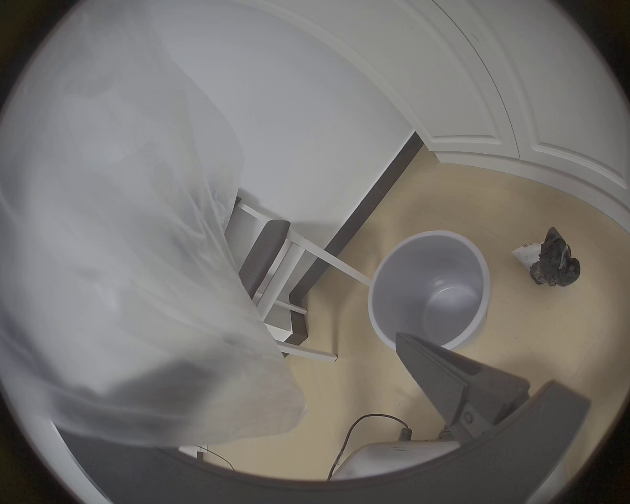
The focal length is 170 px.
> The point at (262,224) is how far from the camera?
79.6 centimetres.
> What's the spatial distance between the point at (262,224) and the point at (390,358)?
76.4 centimetres.
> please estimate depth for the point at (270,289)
45.0 centimetres.
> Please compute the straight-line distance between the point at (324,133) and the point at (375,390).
101.2 centimetres.
